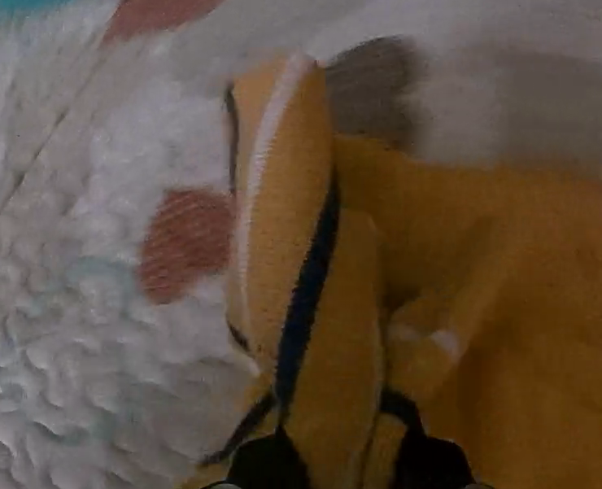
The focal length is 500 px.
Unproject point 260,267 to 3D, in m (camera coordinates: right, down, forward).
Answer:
(-0.010, 0.005, 0.119)

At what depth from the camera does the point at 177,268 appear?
23.7 cm

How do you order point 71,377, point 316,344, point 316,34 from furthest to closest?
point 316,34
point 71,377
point 316,344

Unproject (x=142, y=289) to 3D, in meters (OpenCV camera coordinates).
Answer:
(-0.078, 0.021, 0.236)

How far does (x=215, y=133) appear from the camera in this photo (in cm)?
26.2

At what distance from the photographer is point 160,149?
26.5 cm

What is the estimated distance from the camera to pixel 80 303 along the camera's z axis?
0.782ft

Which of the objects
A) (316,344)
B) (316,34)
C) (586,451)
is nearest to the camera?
(316,344)

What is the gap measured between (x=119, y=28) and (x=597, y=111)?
0.992 ft

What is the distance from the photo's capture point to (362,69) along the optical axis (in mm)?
261

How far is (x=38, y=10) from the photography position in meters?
0.329

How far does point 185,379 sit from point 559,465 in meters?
0.160

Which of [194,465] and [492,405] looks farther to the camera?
[194,465]

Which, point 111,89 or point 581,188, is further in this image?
point 111,89

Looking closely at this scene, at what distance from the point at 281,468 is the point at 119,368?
0.527ft

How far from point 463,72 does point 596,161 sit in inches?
3.38

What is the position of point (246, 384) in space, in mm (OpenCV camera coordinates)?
(-24, 60, 208)

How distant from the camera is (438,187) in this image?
186 mm

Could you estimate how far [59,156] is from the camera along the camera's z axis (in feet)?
0.903

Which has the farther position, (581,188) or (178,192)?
(178,192)

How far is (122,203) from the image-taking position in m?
0.257

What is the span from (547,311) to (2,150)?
12.70 inches

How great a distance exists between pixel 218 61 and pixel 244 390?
0.612 feet
